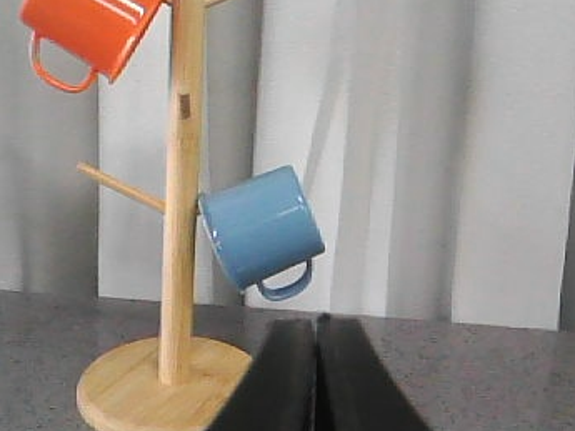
**Question:** Does the spot at (410,228) sit beyond the 100 cm mark from the camera? Yes or no?
**Answer:** No

**Question:** The spot at (509,396) and the spot at (470,265): which one is nearer to the camera?
**Answer:** spot at (509,396)

**Question:** Compared with the spot at (267,122), is the spot at (102,405) farther from the camera? Yes or no?
**Answer:** No

**Question:** From where this photo was taken, how far away is the spot at (5,260) (cm)? Leave out the unit.
**Answer:** 74.1

